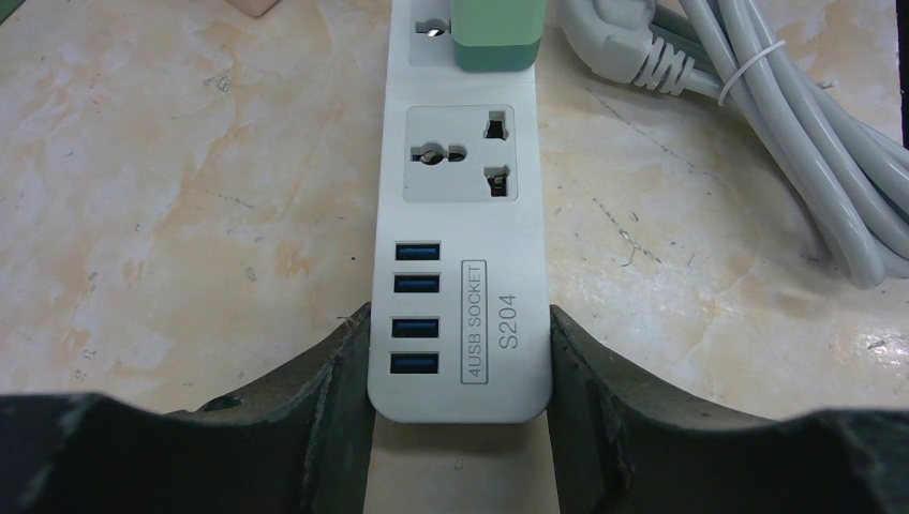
1. Is the end effector offset to the right relative to the green plug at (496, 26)?
No
2. Is it true that advancing the gripper 98 mm would make its fingertips undershoot the green plug?
No
3. To head to the green plug, should the white power strip move down or up in the image?
Up
